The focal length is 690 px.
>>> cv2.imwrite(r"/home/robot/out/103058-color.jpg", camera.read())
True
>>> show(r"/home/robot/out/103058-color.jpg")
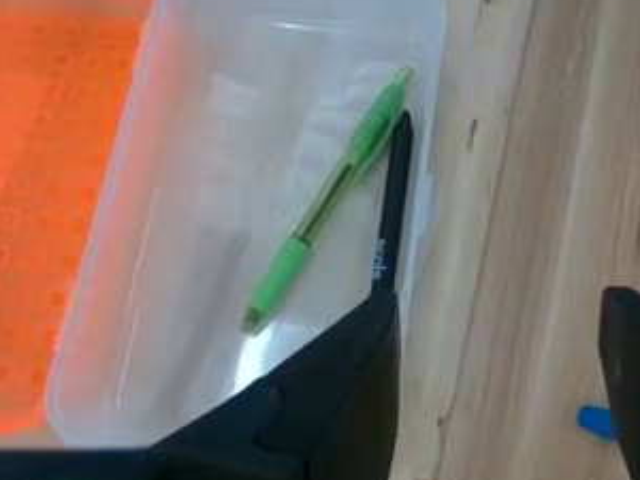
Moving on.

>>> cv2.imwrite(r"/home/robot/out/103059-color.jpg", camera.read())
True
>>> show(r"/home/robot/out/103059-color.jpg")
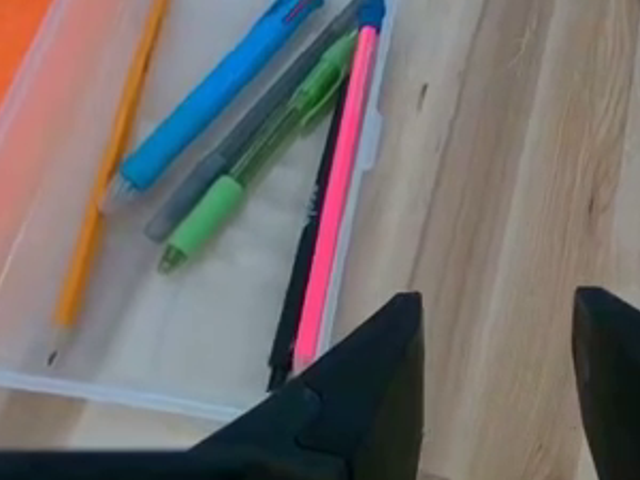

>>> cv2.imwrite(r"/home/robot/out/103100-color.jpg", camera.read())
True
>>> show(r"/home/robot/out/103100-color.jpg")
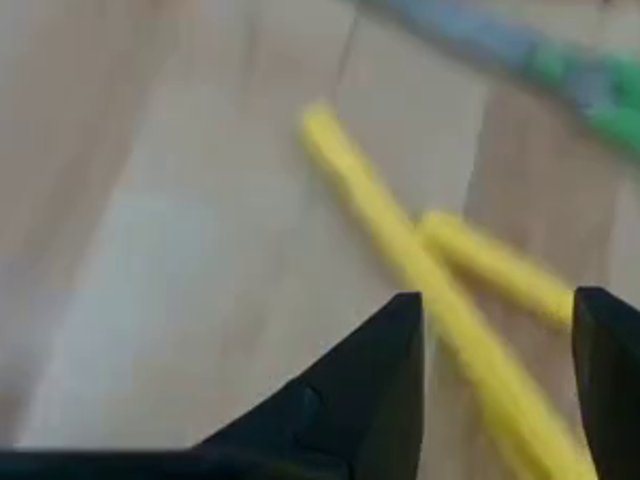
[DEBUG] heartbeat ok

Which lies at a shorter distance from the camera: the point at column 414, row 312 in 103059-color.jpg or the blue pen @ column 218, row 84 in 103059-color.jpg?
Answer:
the point at column 414, row 312 in 103059-color.jpg
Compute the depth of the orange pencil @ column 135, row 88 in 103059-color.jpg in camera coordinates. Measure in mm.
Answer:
306 millimetres
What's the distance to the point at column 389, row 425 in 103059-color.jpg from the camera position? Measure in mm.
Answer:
70 millimetres
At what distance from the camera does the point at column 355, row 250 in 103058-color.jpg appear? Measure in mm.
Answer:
312 millimetres
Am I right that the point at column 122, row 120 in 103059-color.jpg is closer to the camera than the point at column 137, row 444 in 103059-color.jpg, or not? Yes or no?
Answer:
no
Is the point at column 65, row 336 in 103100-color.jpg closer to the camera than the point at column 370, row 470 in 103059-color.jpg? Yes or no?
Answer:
no
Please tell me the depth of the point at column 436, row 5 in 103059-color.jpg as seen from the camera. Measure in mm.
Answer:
328 millimetres
